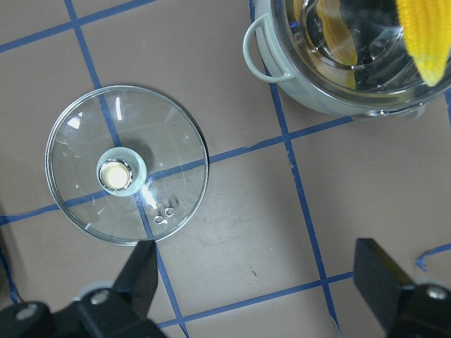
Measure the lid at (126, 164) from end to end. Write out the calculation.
Real size ≈ 23.8 cm
Opposite edges: (47, 145), (206, 184)
Apparent size = √((206 − 47)² + (184 − 145)²) = 164 px
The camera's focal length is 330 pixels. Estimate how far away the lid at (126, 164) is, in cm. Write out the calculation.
Distance = focal length × real size / apparent size = 330 × 23.8 / 164 = 47.9 cm
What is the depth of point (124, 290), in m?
0.108
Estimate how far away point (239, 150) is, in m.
0.489
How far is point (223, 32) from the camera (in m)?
0.462
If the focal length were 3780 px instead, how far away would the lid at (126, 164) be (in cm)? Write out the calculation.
Distance = focal length × real size / apparent size = 3780 × 23.8 / 164 = 548.6 cm
